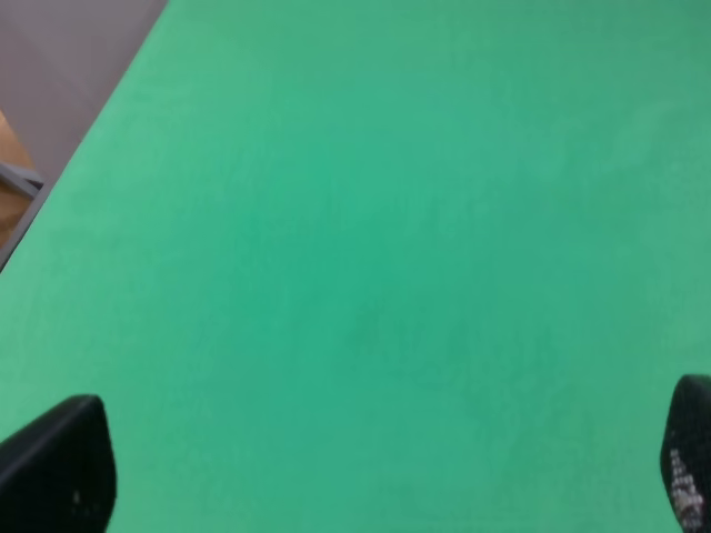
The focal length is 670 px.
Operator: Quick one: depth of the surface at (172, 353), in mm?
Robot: 308mm.
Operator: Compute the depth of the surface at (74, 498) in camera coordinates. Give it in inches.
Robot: 3.6in.
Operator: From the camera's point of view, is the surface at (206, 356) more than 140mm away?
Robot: Yes.
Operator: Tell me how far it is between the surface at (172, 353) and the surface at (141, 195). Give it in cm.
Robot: 8.9cm.
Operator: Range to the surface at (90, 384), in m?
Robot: 0.303m.
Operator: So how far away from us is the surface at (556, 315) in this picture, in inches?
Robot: 12.0in.
